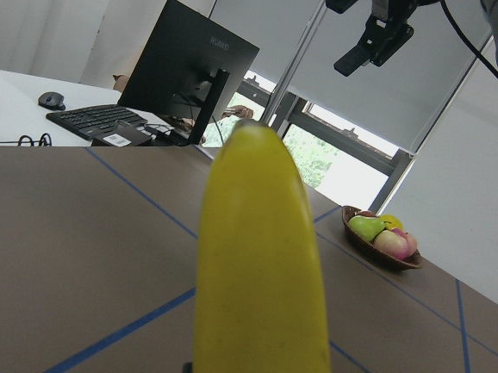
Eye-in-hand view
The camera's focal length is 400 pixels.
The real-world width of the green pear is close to 6.9 cm.
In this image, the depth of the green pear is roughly 101.2 cm.
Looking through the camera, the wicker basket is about 96.8 cm away.
